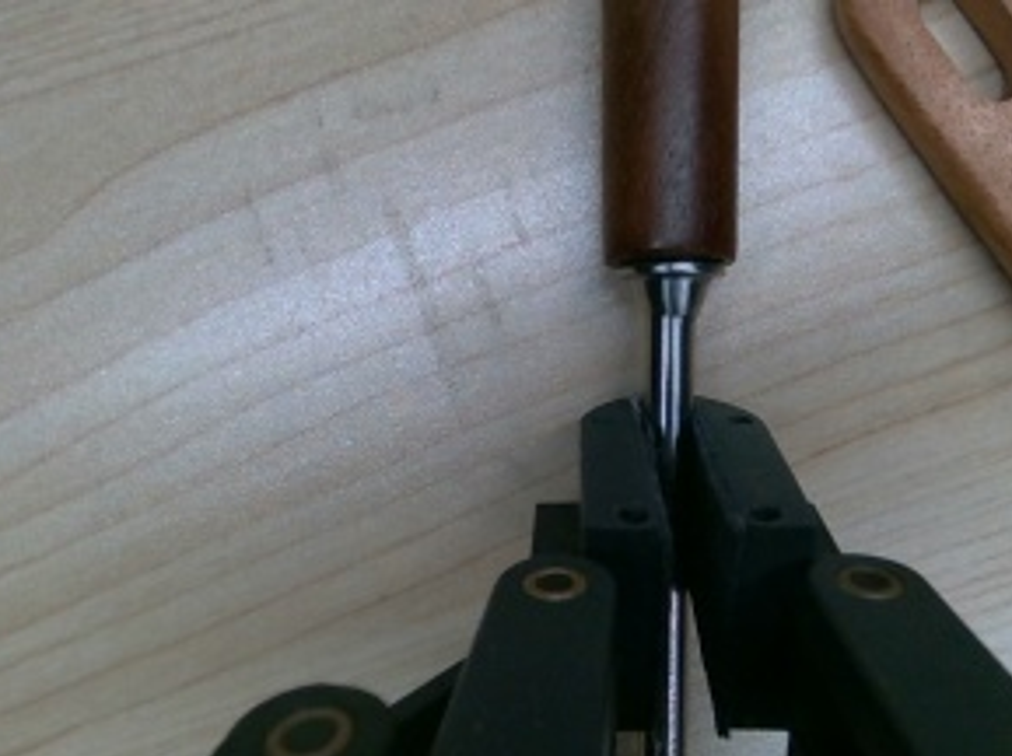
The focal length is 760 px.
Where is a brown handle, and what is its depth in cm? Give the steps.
Pixel: (670, 36)
Endpoints: (604, 133), (737, 133)
Size in pixels = 737 − 604 = 133 px
True size ≈ 1.4 cm
Distance from the camera = focal length × true size / size in pixels = 760 × 1.4 / 133 = 8.0 cm
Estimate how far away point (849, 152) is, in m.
0.109
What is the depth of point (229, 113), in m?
0.107
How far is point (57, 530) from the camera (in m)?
0.111
